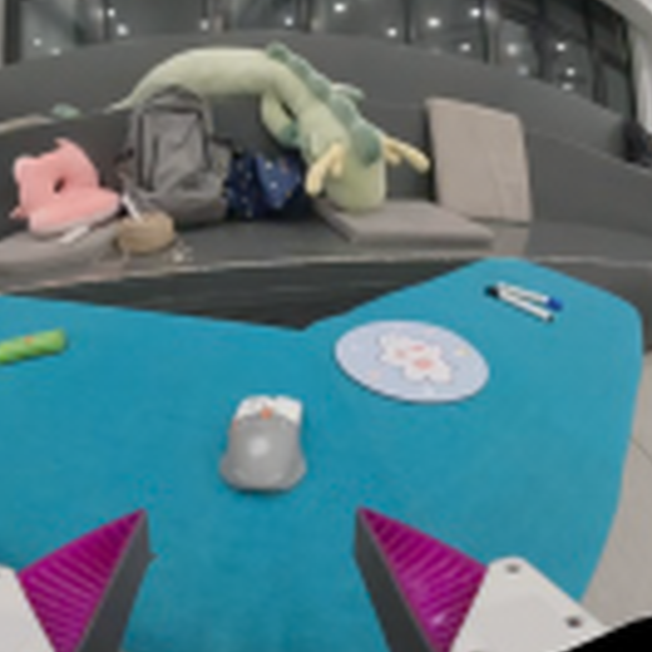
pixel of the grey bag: 180,150
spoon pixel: no spoon in this image
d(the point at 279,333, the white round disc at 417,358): 20.0 centimetres
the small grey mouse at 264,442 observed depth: 33.8 centimetres
